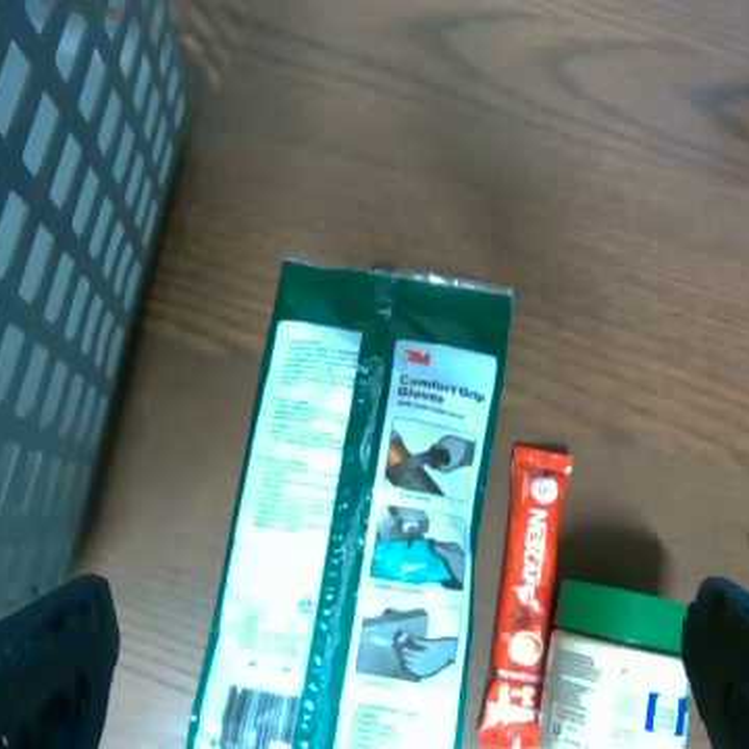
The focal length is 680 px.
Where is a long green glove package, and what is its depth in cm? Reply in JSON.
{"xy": [338, 648], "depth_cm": 34.2}
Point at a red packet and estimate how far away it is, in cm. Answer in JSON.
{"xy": [541, 467], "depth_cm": 38.1}
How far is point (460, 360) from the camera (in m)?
0.390
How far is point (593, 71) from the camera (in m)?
0.456
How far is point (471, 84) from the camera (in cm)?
44.8
